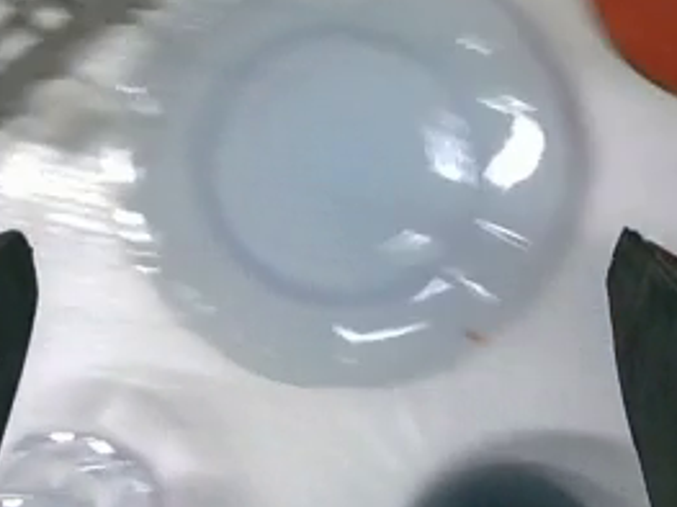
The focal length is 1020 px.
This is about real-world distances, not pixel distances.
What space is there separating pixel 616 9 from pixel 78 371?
226 mm

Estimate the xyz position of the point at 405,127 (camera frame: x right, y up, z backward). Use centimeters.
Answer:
(2.2, 4.2, -33.7)

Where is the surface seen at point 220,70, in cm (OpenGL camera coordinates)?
(-3.9, 6.0, -32.9)

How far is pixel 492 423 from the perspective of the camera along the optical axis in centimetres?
37.4

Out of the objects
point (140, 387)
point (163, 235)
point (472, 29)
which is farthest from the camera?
point (140, 387)

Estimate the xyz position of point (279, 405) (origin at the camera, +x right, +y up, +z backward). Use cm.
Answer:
(-2.1, -5.4, -37.4)

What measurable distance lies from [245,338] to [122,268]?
51mm

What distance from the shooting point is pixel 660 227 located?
35.1 cm

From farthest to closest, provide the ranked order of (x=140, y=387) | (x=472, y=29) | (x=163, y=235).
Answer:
(x=140, y=387) → (x=163, y=235) → (x=472, y=29)

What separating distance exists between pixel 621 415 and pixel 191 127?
7.27 inches

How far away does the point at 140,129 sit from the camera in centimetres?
34.1

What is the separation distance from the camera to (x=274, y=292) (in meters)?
0.35

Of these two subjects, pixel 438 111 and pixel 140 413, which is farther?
pixel 140 413

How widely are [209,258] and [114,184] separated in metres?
0.04

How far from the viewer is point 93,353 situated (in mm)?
371

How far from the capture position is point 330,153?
34.0cm

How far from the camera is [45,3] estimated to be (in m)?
0.33

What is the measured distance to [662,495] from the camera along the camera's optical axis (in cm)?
12.7

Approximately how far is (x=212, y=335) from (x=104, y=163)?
2.82 inches

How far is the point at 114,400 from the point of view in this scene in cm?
37.6

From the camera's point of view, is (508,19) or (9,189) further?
(9,189)

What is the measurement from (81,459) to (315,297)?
11.1 cm

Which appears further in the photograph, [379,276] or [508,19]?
[379,276]
